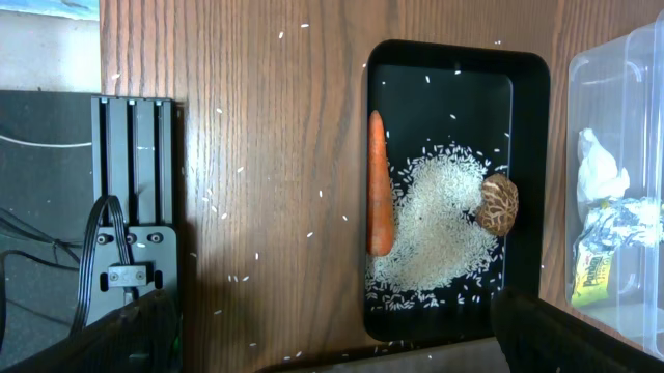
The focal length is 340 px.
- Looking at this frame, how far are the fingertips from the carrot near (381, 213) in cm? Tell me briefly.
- Around 21.9 centimetres, I'd say.
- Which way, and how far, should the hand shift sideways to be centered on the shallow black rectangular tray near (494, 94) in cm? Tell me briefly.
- Roughly 16.7 centimetres right for the shallow black rectangular tray.
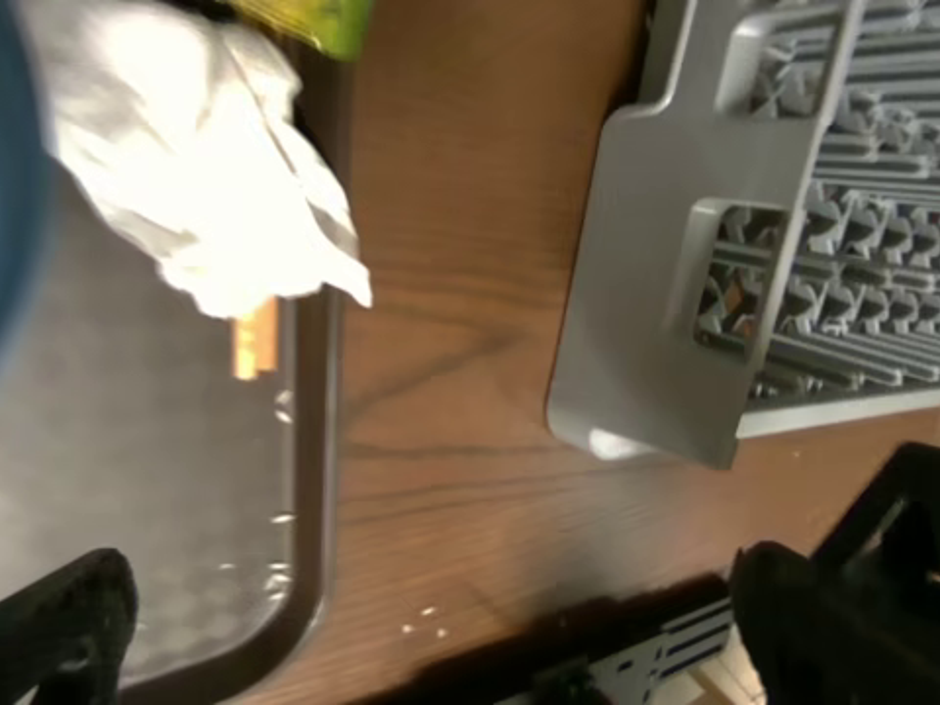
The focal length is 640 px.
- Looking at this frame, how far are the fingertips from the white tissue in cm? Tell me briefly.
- Around 14.7 centimetres, I'd say.
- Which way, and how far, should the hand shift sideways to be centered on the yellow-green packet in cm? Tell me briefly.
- Roughly 3.1 centimetres left for the yellow-green packet.
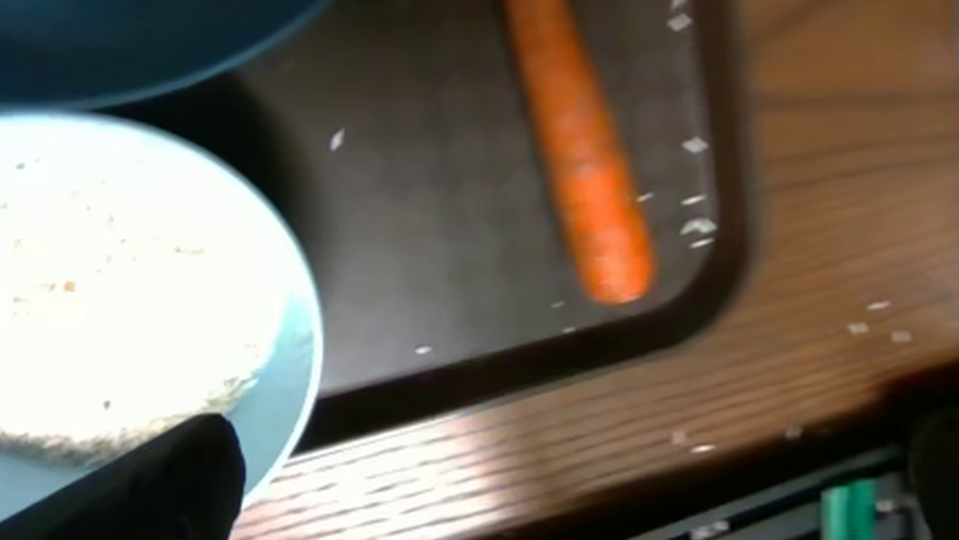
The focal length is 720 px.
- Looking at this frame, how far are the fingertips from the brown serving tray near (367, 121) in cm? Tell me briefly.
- Around 16.6 centimetres, I'd say.
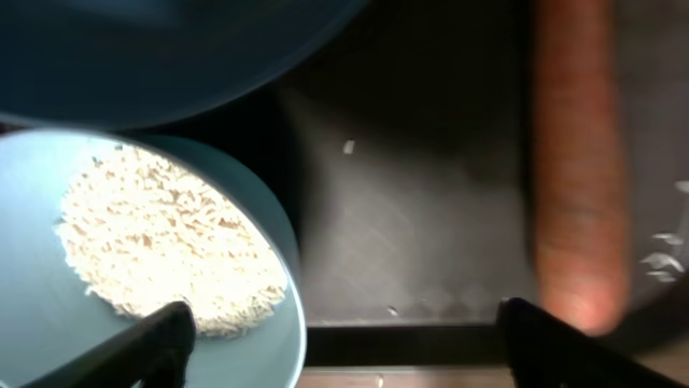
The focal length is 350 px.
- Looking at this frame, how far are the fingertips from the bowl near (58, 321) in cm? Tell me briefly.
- Around 12.7 centimetres, I'd say.
